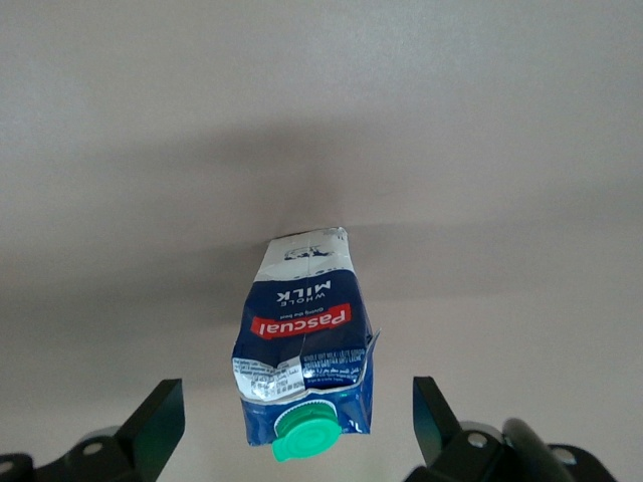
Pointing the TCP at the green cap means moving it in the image down.
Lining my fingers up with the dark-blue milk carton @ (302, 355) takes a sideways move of 1 millimeter to the right.
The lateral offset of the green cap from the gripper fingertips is 4 millimeters to the right.
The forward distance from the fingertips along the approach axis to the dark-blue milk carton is 18 millimeters.
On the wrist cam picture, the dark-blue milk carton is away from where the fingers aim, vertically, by 5 millimeters up.
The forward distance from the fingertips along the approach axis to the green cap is 16 millimeters.
